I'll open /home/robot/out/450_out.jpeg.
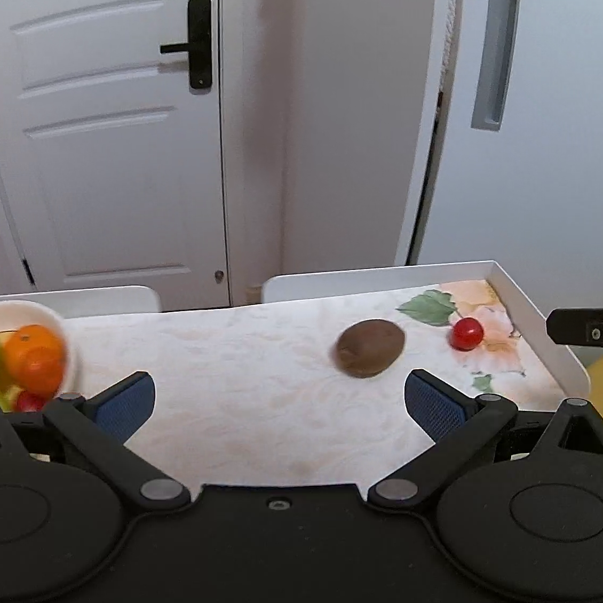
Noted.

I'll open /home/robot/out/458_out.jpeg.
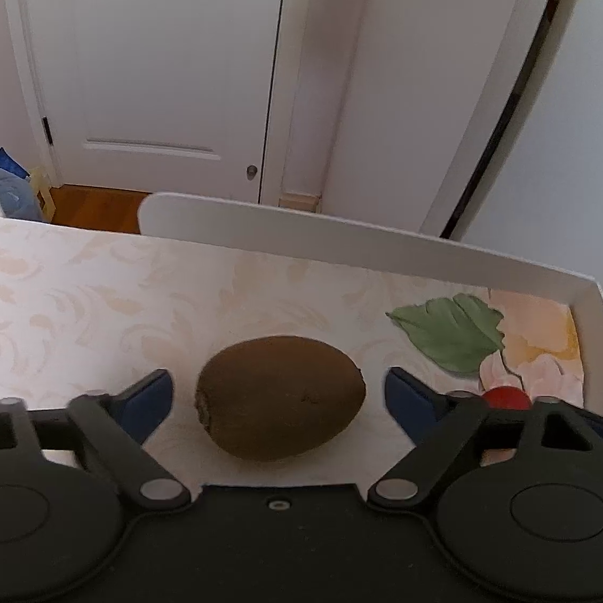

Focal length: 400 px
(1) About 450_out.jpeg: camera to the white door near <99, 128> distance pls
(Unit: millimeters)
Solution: Around 1053 mm.
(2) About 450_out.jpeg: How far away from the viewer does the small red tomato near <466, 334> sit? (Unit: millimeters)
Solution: Estimated at 356 mm.
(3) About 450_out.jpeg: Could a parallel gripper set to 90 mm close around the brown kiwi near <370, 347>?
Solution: Yes
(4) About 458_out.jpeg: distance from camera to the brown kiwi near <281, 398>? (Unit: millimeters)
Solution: 138 mm from the camera.
